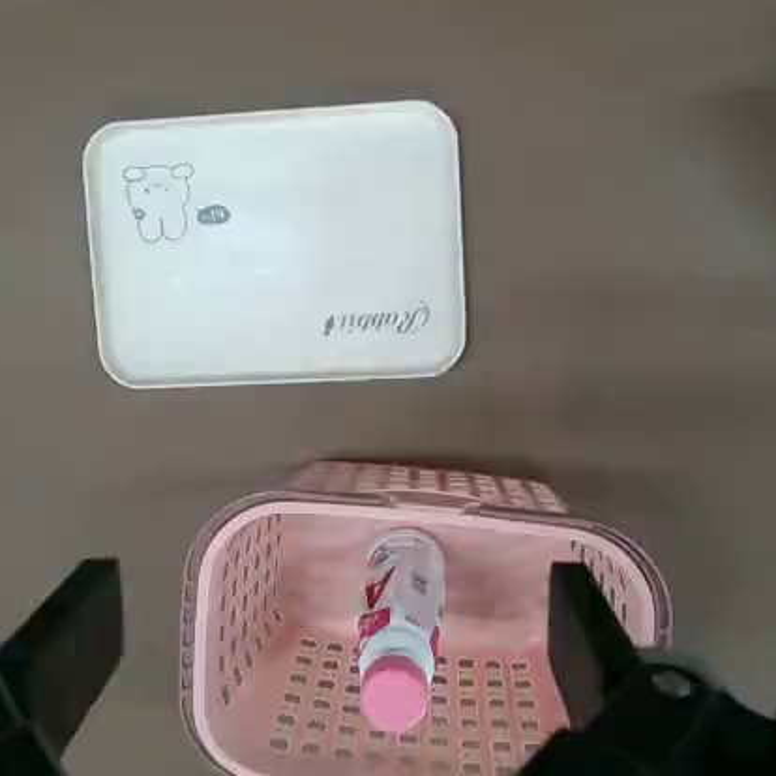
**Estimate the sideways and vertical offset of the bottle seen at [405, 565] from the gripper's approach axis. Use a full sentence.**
The sideways and vertical offset from the gripper's axis to the bottle seen at [405, 565] is 2 cm right and 16 cm down.

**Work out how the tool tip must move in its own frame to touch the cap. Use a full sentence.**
The displacement from the fingertips to the cap in the end-effector frame is 1 cm right, 19 cm down and 24 cm forward.

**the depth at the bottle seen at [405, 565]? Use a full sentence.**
Measured from the camera, the bottle is 53 cm away.

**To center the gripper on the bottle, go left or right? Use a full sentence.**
To grasp the bottle, the jaws have to slide right.

